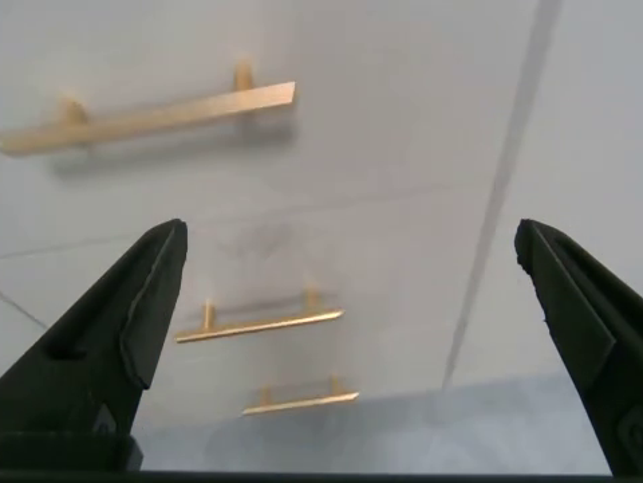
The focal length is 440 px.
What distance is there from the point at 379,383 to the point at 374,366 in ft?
0.178

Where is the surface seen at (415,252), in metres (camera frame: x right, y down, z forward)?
(0.069, 0.008, 0.319)

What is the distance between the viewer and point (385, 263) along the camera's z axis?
0.326m

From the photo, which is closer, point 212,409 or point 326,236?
point 326,236

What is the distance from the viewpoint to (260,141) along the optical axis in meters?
0.223

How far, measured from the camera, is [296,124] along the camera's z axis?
0.216 m

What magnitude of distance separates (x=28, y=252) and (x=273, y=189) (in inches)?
6.37

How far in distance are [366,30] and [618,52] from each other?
12.0 cm

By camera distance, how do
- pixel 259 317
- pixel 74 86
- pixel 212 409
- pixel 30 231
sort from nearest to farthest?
pixel 74 86, pixel 30 231, pixel 259 317, pixel 212 409

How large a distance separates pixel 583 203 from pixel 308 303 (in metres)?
0.213

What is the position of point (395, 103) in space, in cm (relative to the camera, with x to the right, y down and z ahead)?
(3.6, -6.7, 21.2)

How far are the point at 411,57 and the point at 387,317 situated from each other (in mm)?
251

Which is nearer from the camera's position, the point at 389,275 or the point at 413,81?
the point at 413,81

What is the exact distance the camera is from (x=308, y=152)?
231mm

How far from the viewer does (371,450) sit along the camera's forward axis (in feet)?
2.369

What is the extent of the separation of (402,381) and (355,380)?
0.202 ft

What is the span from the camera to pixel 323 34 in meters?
0.178

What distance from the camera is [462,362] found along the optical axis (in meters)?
0.499

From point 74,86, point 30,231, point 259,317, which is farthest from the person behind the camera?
point 259,317

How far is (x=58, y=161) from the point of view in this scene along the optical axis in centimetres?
21.8

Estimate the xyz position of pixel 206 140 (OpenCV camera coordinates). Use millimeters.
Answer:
(-57, -51, 218)

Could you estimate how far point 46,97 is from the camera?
0.621ft

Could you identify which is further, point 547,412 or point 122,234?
point 547,412
